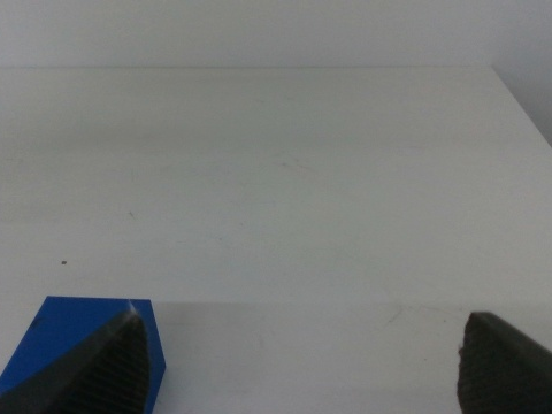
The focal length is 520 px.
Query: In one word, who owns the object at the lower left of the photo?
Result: Unknown
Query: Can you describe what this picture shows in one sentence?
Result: A mostly bare, pale grey surface with a few small marks is seen from above, with a blue block at the lower left and dark gripper fingers at the bottom corners.
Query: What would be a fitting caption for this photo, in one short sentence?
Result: A blue block sits near a robot gripper on a pale surface.
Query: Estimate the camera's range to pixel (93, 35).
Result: Roughly 0.608 meters.
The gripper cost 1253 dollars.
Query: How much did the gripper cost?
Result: The gripper cost 1253 dollars.
